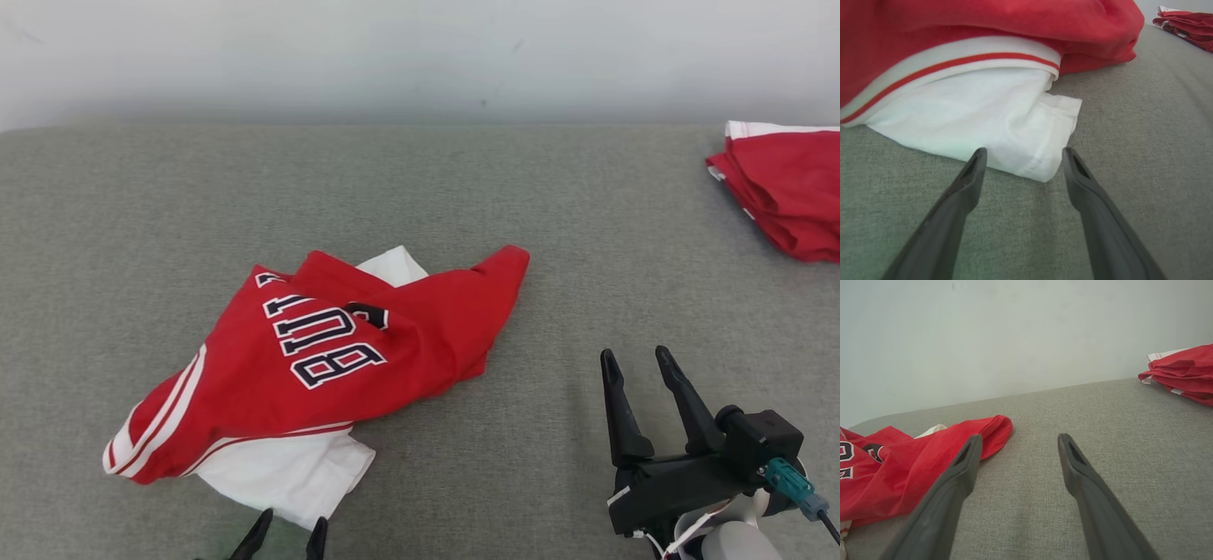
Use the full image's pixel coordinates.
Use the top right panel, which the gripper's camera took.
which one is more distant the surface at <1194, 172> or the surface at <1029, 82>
The surface at <1194, 172>.
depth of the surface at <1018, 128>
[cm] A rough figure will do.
~11 centimetres.
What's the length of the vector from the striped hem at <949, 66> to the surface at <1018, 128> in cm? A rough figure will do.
~5 centimetres.
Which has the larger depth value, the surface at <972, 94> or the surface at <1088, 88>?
The surface at <1088, 88>.
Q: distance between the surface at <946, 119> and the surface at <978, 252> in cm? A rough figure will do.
~7 centimetres.
